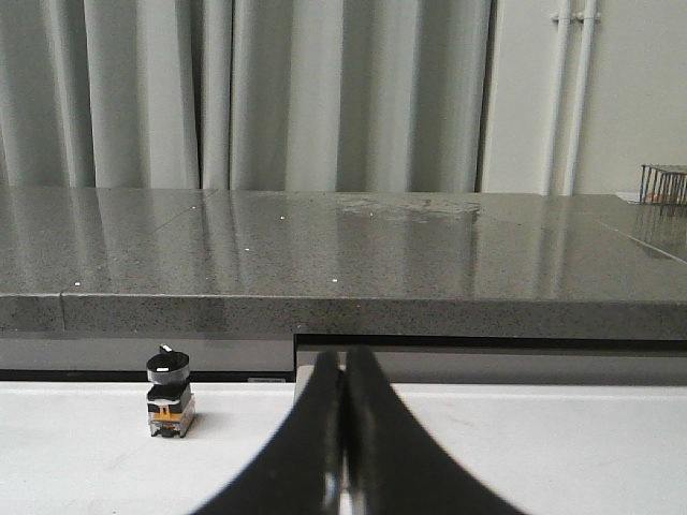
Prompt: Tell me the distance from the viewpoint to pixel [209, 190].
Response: approximately 1092 mm

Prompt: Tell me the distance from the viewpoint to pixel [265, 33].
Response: approximately 1034 mm

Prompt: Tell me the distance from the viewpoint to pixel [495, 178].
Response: approximately 1147 mm

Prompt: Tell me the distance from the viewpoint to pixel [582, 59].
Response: approximately 1059 mm

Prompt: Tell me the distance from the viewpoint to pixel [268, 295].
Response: approximately 521 mm

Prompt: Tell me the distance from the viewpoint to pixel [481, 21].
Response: approximately 1047 mm

